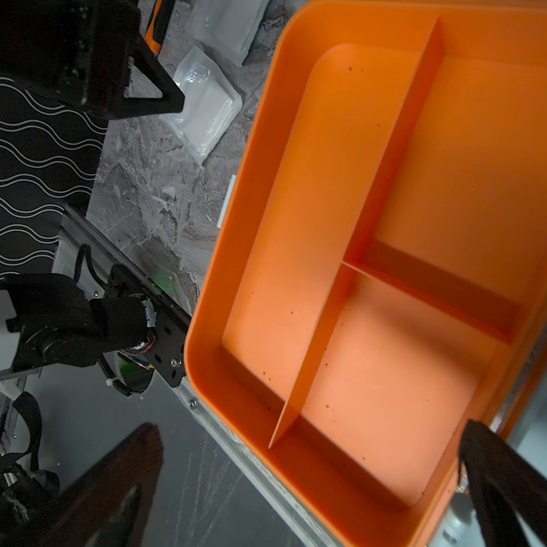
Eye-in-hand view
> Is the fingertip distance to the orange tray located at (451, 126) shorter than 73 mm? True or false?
false
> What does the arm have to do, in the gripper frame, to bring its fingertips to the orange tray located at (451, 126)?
62 mm right; 79 mm up; 92 mm forward
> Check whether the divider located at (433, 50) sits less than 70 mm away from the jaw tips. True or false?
false
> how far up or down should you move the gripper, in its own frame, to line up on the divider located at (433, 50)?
108 mm up
